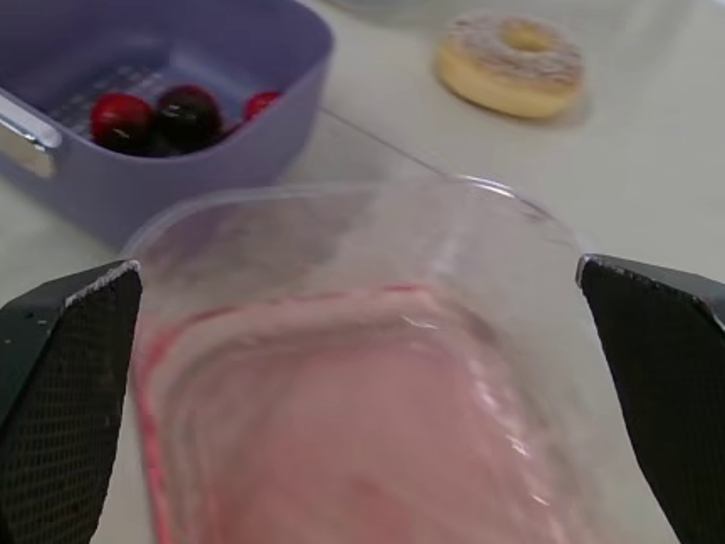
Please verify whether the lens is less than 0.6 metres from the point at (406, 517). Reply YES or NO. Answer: YES.
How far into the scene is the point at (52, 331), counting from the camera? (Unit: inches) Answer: Somewhere near 2.6 inches.
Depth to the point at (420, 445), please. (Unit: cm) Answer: The point at (420, 445) sits about 24.7 centimetres away.
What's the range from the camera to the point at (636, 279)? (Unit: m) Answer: Maybe 0.089 metres.
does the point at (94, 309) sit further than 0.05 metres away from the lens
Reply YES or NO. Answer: YES.
